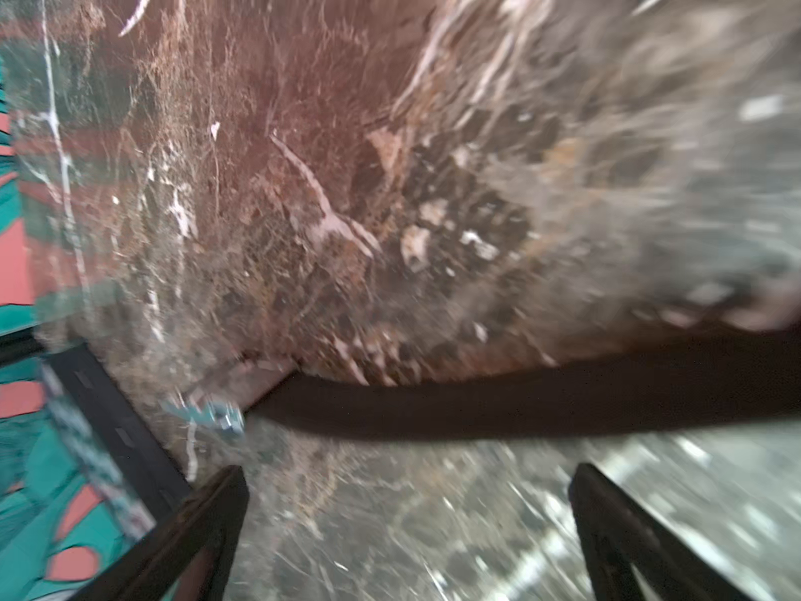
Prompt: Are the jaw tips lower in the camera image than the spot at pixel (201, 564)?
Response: No.

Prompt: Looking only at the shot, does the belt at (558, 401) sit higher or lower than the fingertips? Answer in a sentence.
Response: The belt at (558, 401) is higher in the shot.

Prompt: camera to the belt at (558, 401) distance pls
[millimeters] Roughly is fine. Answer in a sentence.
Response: Looking through the camera, the belt at (558, 401) is about 121 millimetres away.

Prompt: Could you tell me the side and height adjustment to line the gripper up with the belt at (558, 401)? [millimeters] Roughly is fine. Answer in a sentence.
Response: Aligning the claw with the belt at (558, 401) in the end effector's frame takes 54 millimetres to the right and 1 millimetre up.

